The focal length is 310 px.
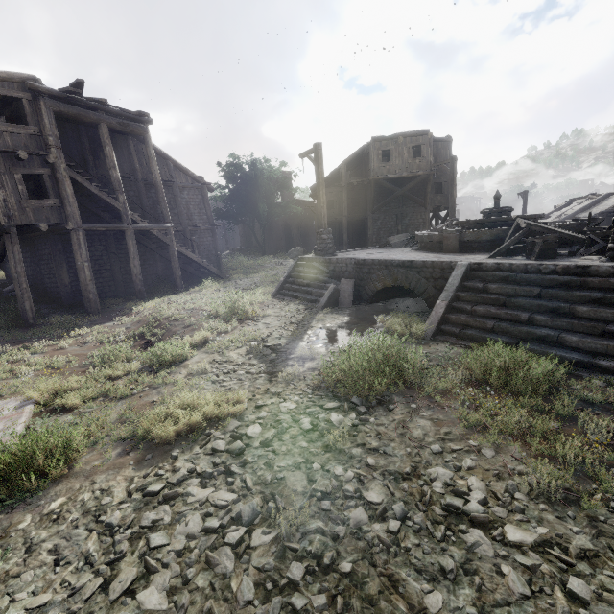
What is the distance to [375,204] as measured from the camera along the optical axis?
90.1 ft

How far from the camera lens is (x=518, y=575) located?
91.5 inches

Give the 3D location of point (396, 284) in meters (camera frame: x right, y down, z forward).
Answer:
(2.86, -0.72, 9.77)

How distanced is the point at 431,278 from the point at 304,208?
33.0m

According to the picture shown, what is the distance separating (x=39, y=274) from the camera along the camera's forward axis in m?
16.3

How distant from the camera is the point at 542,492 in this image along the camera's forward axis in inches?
119

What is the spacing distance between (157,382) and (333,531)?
4.81m

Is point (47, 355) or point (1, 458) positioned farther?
point (47, 355)

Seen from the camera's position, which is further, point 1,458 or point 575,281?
point 575,281

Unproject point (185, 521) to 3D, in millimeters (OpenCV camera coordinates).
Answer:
(-1172, 2071, 2965)

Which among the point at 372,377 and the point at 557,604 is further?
the point at 372,377

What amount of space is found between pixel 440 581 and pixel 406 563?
0.86 feet

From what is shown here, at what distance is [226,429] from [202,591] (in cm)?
211

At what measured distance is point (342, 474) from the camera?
3453 mm

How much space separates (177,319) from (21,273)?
685cm

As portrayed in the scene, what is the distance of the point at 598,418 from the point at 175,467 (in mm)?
5453

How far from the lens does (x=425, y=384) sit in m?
5.14

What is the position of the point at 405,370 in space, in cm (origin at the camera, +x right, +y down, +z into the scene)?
(169, 109, 527)

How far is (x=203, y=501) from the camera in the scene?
3219 mm

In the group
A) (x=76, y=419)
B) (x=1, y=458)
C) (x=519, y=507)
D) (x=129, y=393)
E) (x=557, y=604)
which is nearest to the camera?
(x=557, y=604)

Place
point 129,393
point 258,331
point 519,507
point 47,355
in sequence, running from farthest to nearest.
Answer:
point 47,355 > point 258,331 > point 129,393 > point 519,507

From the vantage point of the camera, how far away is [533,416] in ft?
12.8

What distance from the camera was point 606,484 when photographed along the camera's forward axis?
294 cm
